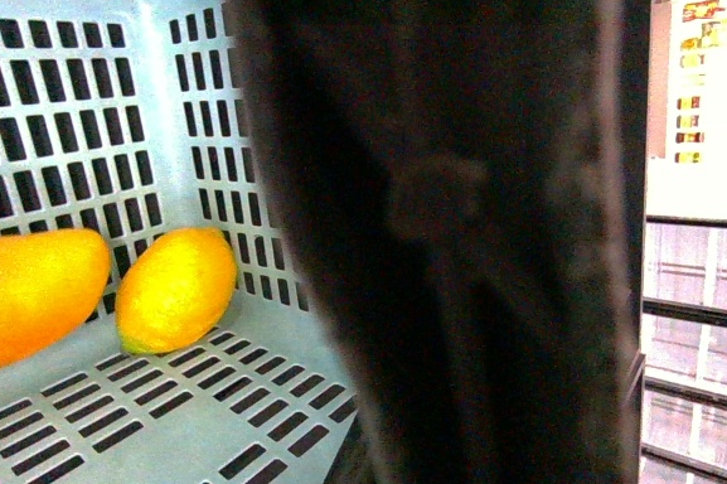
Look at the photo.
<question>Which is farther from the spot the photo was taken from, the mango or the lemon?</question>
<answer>lemon</answer>
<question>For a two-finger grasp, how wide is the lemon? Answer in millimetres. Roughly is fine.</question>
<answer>71</answer>
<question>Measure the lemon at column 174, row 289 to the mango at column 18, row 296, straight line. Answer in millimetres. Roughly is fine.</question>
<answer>76</answer>
